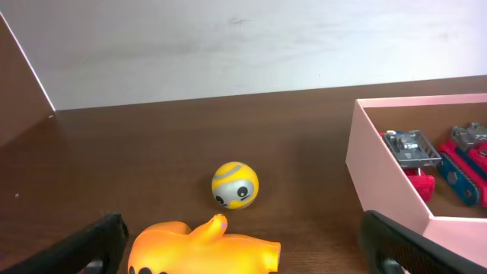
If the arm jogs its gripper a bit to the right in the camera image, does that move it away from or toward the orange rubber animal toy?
away from
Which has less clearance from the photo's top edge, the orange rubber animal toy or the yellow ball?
the yellow ball
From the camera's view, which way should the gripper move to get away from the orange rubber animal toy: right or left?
right
